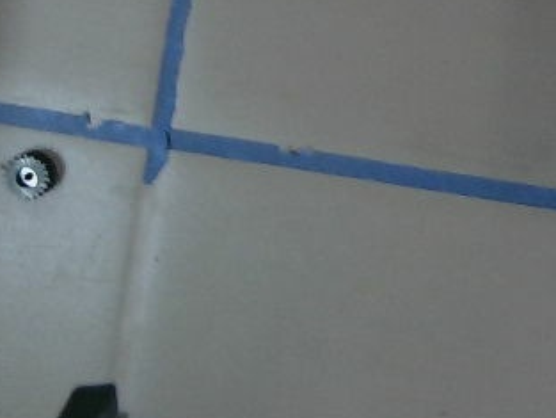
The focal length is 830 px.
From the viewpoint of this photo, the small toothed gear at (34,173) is 15 in away.
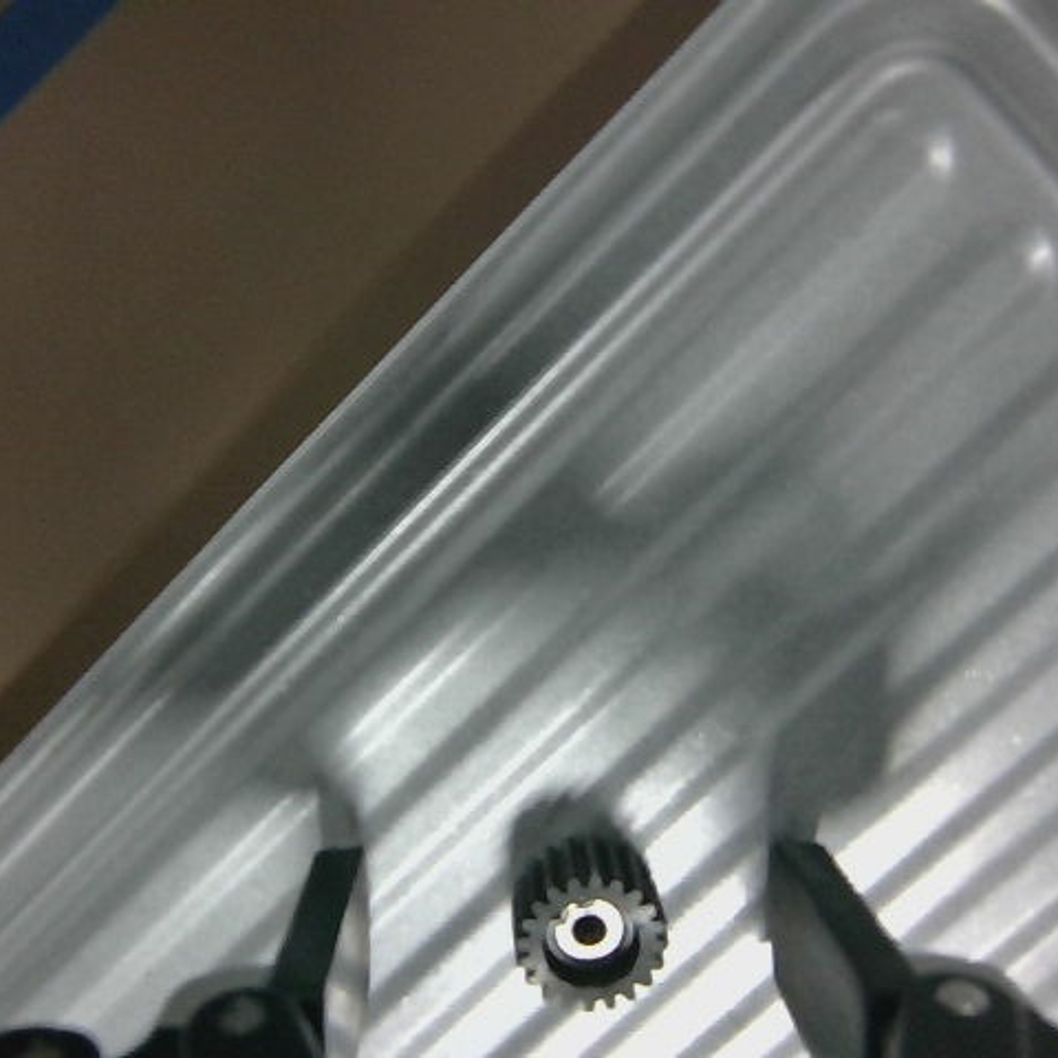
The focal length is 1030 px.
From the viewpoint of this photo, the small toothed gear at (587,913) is 6 in away.
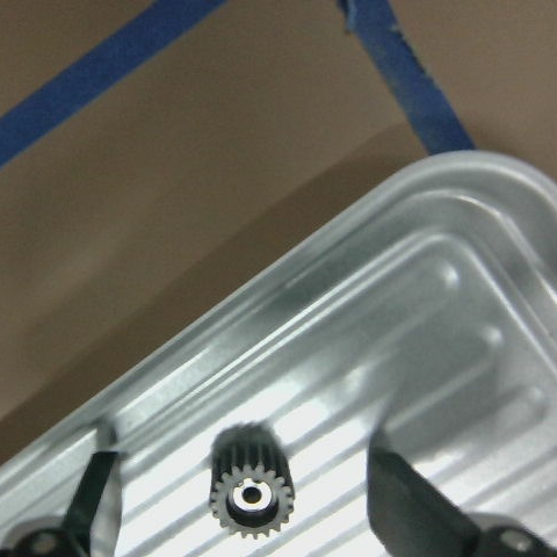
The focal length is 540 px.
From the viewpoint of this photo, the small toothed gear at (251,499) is 5 in away.
